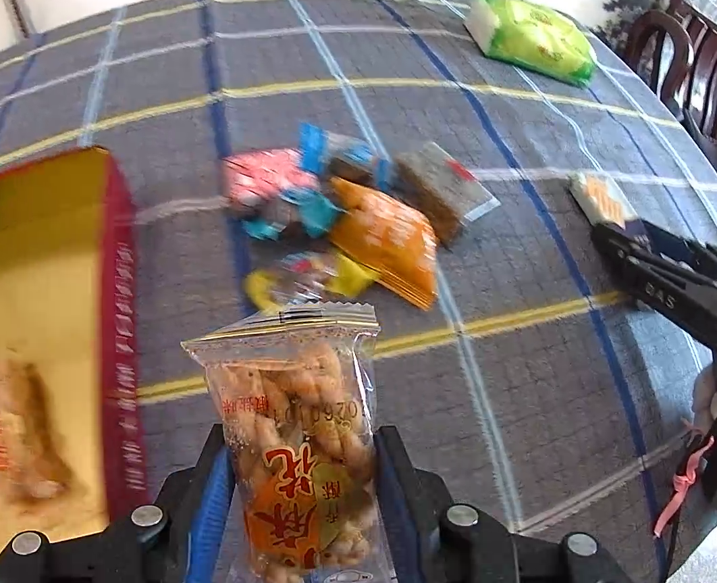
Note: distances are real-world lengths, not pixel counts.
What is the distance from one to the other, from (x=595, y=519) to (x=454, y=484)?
9.4cm

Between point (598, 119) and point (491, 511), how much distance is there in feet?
1.31

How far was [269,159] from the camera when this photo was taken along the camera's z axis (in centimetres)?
22.2

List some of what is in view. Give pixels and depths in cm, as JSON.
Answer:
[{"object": "open red toffee tin", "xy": [115, 290], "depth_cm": 16.1}, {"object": "green soft pack", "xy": [531, 35], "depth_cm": 34.7}]

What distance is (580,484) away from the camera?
188 millimetres

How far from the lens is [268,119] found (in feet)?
0.91

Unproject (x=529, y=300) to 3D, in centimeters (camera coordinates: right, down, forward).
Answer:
(10.3, 0.3, 23.6)

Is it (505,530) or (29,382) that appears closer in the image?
(505,530)

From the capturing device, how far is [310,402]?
0.11 metres

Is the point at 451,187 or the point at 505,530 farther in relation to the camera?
the point at 451,187

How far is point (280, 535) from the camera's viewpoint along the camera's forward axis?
0.312 feet

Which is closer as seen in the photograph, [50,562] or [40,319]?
[50,562]

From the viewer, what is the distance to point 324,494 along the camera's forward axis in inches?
3.89

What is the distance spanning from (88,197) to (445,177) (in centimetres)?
21.7

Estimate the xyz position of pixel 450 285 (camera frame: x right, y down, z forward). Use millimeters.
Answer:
(52, -4, 231)

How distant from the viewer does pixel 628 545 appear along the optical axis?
0.568 feet

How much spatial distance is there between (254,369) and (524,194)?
0.24 meters

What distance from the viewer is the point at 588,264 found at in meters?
0.26
